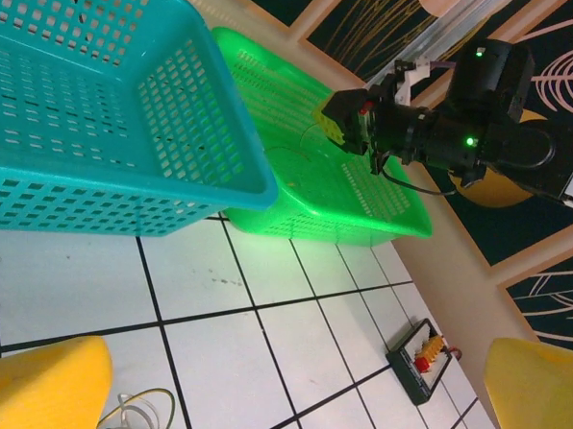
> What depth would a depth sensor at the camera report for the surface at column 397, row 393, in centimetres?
43.9 centimeters
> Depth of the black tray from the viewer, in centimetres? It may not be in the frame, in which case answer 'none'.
44.8 centimeters
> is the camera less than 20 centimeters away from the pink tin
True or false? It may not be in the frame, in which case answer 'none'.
none
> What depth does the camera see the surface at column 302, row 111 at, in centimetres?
59.2 centimeters
